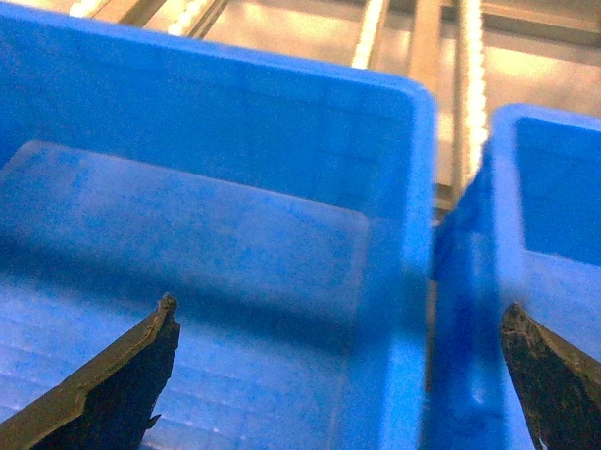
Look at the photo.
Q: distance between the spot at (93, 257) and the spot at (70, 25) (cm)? 19.8
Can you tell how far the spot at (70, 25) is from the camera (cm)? 30.0
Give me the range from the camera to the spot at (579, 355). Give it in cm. 8.1
